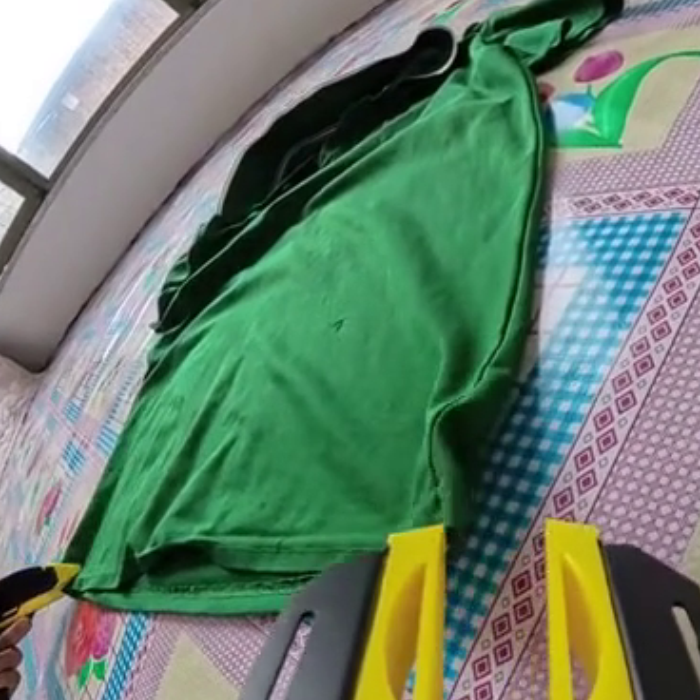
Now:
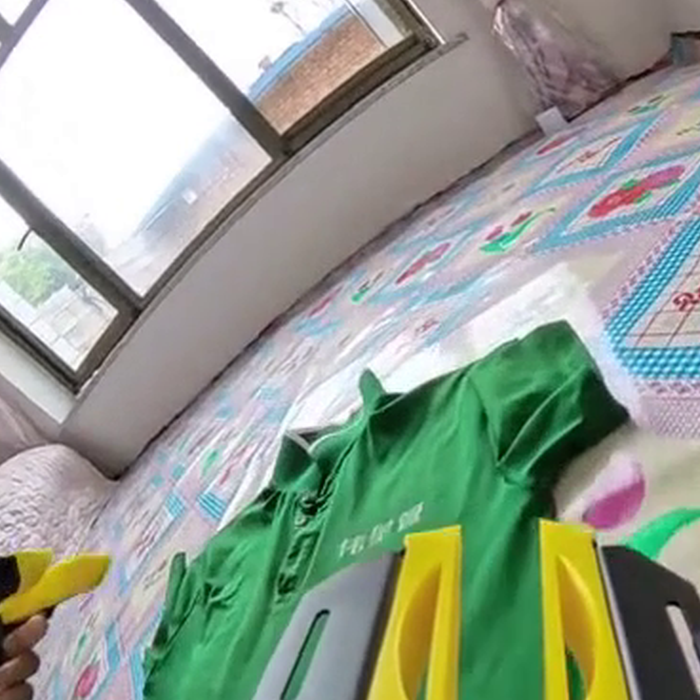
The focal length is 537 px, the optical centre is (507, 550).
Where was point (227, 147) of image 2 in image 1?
[131, 10]
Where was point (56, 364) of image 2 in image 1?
out of view
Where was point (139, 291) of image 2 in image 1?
[45, 172]
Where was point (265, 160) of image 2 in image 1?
[171, 16]
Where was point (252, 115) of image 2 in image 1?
out of view
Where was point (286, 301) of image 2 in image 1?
[200, 151]
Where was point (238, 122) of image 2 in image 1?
out of view
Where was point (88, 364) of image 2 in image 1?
out of view
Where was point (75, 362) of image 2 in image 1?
out of view
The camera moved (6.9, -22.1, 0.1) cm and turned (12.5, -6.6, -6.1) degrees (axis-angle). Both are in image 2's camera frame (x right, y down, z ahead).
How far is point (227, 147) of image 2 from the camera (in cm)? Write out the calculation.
Match in image 1: (131, 10)
Lens distortion: too large to triangulate
Depth by eye ~ 149.9 cm
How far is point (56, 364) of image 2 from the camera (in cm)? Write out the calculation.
Match in image 1: out of view, so can't triangulate
Depth by eye ~ 202.7 cm
